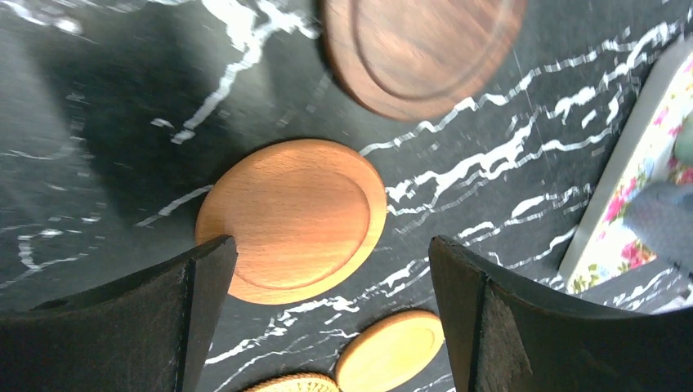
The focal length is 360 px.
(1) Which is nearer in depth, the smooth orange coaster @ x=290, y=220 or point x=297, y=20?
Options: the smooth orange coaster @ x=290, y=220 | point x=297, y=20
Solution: point x=297, y=20
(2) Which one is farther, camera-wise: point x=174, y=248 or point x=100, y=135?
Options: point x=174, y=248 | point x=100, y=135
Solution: point x=174, y=248
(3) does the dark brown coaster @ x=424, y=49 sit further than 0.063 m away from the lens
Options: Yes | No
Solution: Yes
